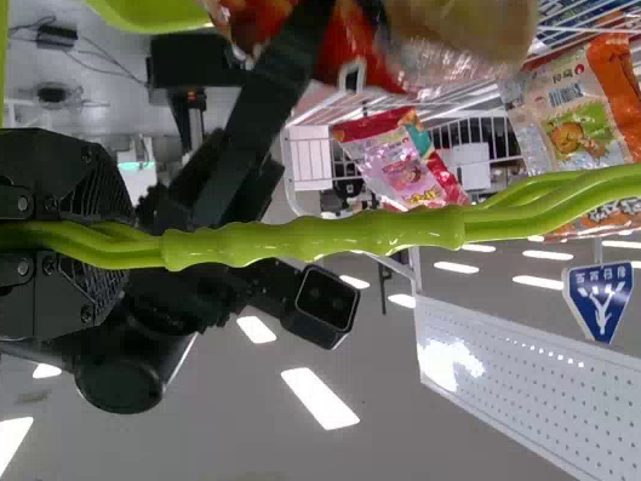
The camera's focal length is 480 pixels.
Q1. Checking: how far is the handles at pixel column 319, row 236 from pixel column 366, row 47? Roughly is fine. Reply in plain English.
A1. The 3D distance between the handles at pixel column 319, row 236 and pixel column 366, row 47 comes to 88 millimeters.

Q2. Pixel column 366, row 47 or pixel column 161, row 293, which one's closer? Reply in plain English.
A2. In this photo, of pixel column 161, row 293 and pixel column 366, row 47, the one closer to the camera is pixel column 366, row 47.

Q3. How much distance lies between pixel column 419, row 171 and pixel column 161, row 293, point to point? Roughly is fine. Reply in plain English.
A3. The estimated distance from pixel column 161, row 293 to pixel column 419, row 171 is 599 millimeters.

Q4. closer to camera: pixel column 433, row 179 or the handles at pixel column 319, row 236? Reply in plain English.
A4. Looking at pixel column 433, row 179 and the handles at pixel column 319, row 236, the camera sits closer to the handles at pixel column 319, row 236.

Q5. Work out how far pixel column 427, row 177 is from the camera's viewpoint. Roughly is fine. Reply in plain English.
A5. The camera depth at pixel column 427, row 177 is 818 millimeters.

